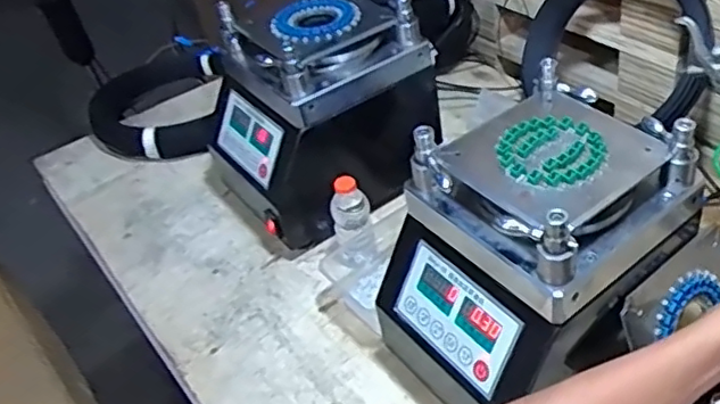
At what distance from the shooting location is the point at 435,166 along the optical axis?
0.651m

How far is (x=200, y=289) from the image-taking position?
990mm

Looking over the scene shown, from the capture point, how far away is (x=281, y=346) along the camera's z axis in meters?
0.878

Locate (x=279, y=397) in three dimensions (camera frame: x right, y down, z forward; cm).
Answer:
(-9.0, 22.8, 81.9)

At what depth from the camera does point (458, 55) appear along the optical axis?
129.4 cm

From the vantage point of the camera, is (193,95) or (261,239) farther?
(193,95)

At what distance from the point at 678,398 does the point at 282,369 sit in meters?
0.564

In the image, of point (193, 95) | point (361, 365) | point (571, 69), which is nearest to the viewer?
point (361, 365)

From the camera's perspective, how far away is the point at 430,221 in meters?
0.693

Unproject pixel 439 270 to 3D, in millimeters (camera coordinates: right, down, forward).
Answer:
(82, 70, 682)

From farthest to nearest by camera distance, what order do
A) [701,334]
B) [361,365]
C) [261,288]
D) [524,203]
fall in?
[261,288]
[361,365]
[524,203]
[701,334]

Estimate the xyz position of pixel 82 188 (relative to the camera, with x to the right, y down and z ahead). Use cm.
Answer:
(-44.8, -2.4, 121.0)

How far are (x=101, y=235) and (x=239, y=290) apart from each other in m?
0.284

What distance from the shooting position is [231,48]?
38.48 inches

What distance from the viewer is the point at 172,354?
91.0 cm

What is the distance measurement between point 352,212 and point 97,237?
43.8 cm

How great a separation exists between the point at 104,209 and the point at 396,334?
1.860 ft

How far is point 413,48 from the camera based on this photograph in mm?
921

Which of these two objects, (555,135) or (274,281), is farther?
(274,281)

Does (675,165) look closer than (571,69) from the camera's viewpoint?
Yes

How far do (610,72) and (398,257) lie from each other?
809 mm

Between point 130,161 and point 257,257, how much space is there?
0.355 metres

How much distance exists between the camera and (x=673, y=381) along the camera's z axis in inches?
14.30
